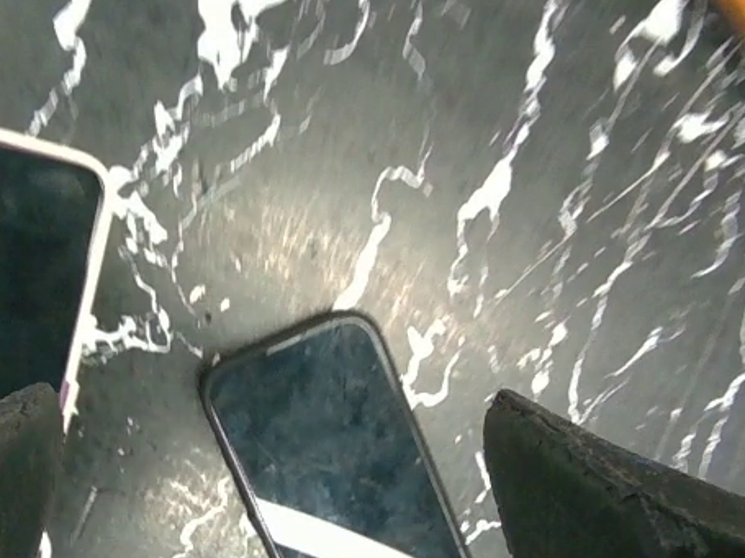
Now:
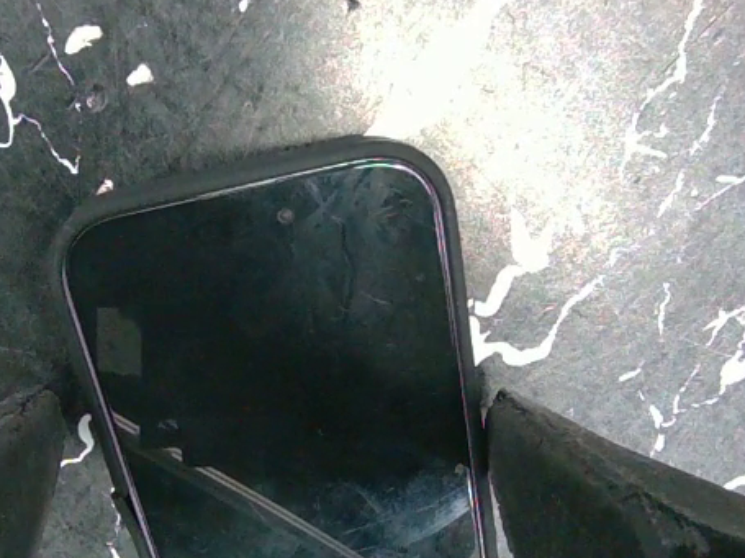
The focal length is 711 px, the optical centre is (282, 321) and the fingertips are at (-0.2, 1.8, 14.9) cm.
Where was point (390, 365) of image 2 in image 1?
[371, 413]
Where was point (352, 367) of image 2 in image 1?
[353, 418]
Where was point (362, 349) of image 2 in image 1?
[355, 411]
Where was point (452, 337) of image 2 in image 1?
[397, 395]
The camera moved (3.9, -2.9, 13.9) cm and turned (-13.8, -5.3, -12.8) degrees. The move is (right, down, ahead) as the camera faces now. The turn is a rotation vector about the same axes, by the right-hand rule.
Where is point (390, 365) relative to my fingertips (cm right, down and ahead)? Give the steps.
Match in image 1: (371, 413)
Lens distortion: small
Corrected for the turn = (371, 413) rotated by (13.8, 5.3, 12.8) degrees = (434, 267)
Shift in y = 267 - 365 = -98 px
Pixels from centre = 267 - 321 = -54 px
Depth = (focal length * move down - pixels from centre * move ahead) / shift = (711 * (-2.9) - (-54) * 13.9) / (-98) = (-2061.9 - (-750.6)) / (-98) = -1311.3 / (-98) = 13.4 cm
Right of the camera = (x - centre x) * depth / focal length = (390 - 282) * 13.4 / 711 = 2.0 cm
Down from the camera = (y - centre y) * depth / focal length = (365 - 321) * 13.4 / 711 = 0.8 cm
Offset = (right, down, depth) - fingertips = (2.0, 0.8, 13.4) - (-0.2, 1.8, 14.9) = (2.2, -1.0, -1.5) cm
If I closed now, would that point be between the fingertips? maybe
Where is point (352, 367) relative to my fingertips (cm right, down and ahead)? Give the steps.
Match in image 1: (353, 418)
Lens distortion: small
Corrected for the turn = (353, 418) rotated by (13.8, 5.3, 12.8) degrees = (415, 268)
Shift in y = 268 - 367 = -99 px
Pixels from centre = 268 - 321 = -53 px
Depth = (focal length * move down - pixels from centre * move ahead) / shift = (711 * (-2.9) - (-53) * 13.9) / (-99) = (-2061.9 - (-736.7)) / (-99) = -1325.2 / (-99) = 13.4 cm
Right of the camera = (x - centre x) * depth / focal length = (352 - 282) * 13.4 / 711 = 1.3 cm
Down from the camera = (y - centre y) * depth / focal length = (367 - 321) * 13.4 / 711 = 0.9 cm
Offset = (right, down, depth) - fingertips = (1.3, 0.9, 13.4) - (-0.2, 1.8, 14.9) = (1.5, -0.9, -1.5) cm
If I closed now, would that point be between the fingertips? no
